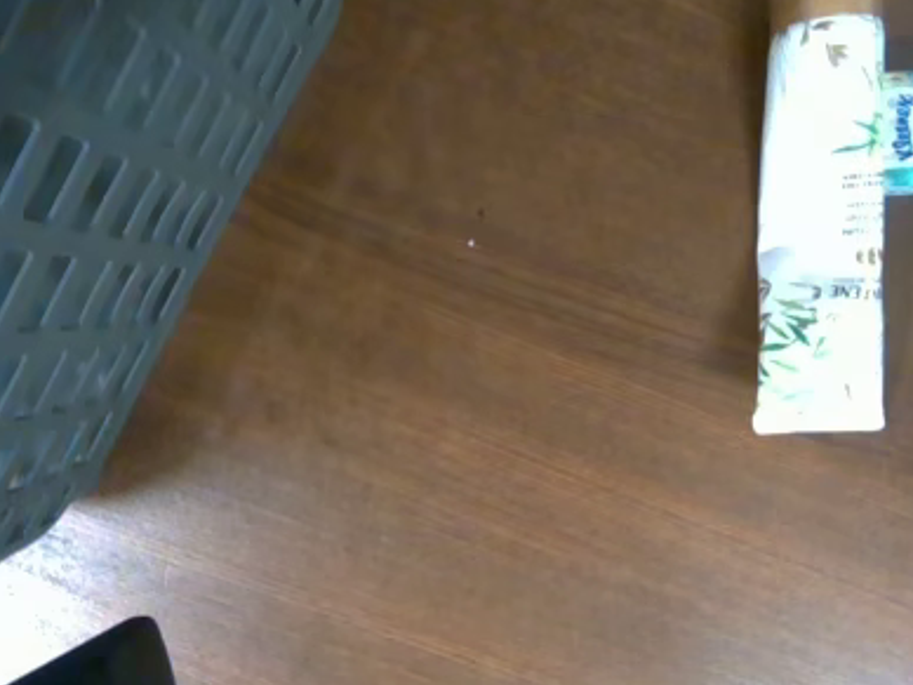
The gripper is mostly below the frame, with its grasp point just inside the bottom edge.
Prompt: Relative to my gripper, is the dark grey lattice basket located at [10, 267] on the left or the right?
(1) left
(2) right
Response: 1

